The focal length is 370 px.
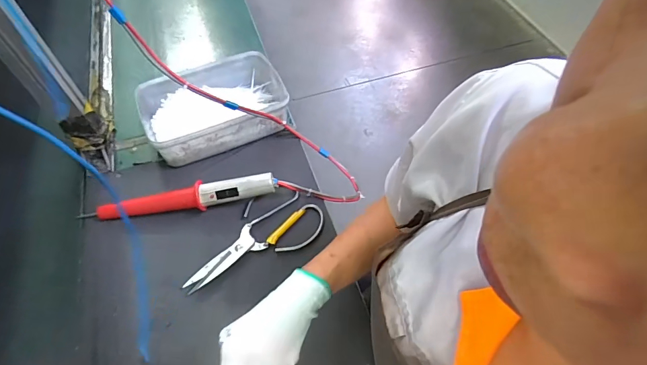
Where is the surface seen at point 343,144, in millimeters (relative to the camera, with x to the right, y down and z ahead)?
(87, -167, 1643)

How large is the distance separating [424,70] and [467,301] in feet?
6.12

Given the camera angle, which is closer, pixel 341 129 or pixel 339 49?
pixel 341 129

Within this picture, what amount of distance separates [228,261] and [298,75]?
5.349 feet

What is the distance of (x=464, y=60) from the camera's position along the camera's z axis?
200.1 centimetres

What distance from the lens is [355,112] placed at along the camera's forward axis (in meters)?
1.75

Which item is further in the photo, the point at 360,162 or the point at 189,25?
the point at 360,162

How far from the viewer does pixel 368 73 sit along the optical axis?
1949 millimetres

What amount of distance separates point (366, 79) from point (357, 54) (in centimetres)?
23.2

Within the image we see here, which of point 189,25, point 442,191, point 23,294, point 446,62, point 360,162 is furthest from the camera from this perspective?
point 446,62

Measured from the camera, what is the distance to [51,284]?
19.64 inches

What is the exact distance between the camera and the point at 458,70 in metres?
1.99

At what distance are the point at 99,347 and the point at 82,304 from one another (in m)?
0.07

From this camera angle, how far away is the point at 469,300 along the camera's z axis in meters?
0.24

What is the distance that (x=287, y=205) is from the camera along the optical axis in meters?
0.56

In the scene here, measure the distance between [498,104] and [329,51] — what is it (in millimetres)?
2012

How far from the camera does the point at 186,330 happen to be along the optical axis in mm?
455

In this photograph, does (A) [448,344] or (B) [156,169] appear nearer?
(A) [448,344]

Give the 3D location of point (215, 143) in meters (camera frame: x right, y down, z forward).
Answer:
(-0.171, -0.062, 0.593)

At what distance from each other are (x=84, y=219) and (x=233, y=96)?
1.032 feet

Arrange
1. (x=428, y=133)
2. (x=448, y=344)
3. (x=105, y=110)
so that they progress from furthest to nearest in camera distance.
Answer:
(x=105, y=110) → (x=428, y=133) → (x=448, y=344)

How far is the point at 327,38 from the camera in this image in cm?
218.4

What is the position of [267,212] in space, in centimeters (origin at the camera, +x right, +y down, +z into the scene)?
(-8.3, 4.4, 55.6)
